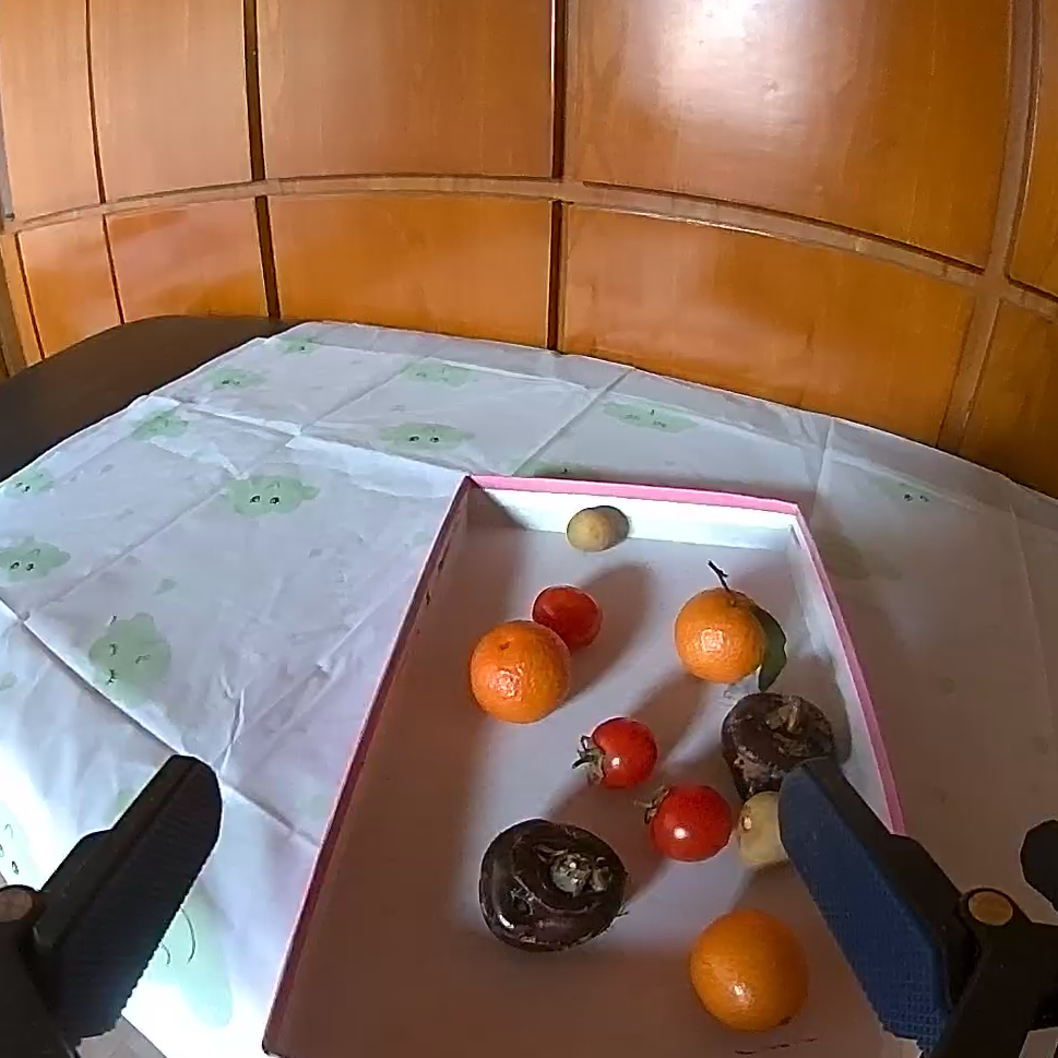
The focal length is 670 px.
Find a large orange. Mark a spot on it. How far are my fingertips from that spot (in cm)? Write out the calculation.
Where the fingertips would meet: at (497, 736), depth ≈ 13.1 cm
Large orange: at (718, 637), depth ≈ 26.3 cm
Forward = object depth - fingertip depth = 26.3 - 13.1 = 13.2 cm
Right of the fingertips ≈ 9.0 cm
Down from the fingertips ≈ -0.4 cm
Straight-line distance = √(forward² + right² + down²) = √(13.2² + 9.0² + (-0.4)²) = 16.0 cm
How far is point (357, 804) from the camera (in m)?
0.214
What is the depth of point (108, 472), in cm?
44.4
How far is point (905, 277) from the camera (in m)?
0.435
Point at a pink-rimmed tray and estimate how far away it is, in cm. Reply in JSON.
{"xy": [403, 996], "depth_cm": 17.4}
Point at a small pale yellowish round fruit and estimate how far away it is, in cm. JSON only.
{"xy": [761, 839], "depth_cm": 19.8}
